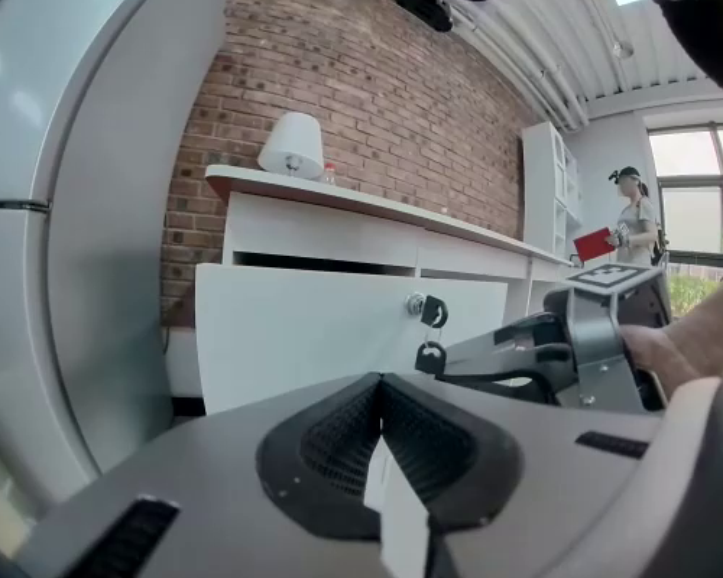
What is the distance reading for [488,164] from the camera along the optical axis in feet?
3.907

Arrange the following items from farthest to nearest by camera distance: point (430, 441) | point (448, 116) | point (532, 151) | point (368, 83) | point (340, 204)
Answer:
1. point (532, 151)
2. point (448, 116)
3. point (368, 83)
4. point (340, 204)
5. point (430, 441)

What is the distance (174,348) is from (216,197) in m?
0.561

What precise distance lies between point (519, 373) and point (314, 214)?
29.5 cm

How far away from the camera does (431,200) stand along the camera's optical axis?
103.6 centimetres

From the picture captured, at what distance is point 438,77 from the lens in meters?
0.924

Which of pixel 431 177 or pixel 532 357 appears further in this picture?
pixel 431 177

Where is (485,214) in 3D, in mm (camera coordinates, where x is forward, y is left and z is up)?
(1235, -799, 472)

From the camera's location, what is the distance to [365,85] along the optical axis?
77.4 cm

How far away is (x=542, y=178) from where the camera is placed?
1.182 metres

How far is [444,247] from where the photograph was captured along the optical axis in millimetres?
427

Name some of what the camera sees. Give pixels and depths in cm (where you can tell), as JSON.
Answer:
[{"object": "lamp", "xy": [291, 143], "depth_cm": 52.6}, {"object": "black key tag", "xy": [430, 359]}]

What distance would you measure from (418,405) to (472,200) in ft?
4.581

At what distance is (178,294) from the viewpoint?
0.653 meters

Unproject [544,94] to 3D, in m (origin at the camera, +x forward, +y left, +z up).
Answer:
(1.252, -1.818, 1.902)

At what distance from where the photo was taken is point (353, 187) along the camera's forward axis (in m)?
0.855

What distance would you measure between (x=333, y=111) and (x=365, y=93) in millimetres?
211

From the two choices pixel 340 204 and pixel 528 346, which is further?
pixel 340 204
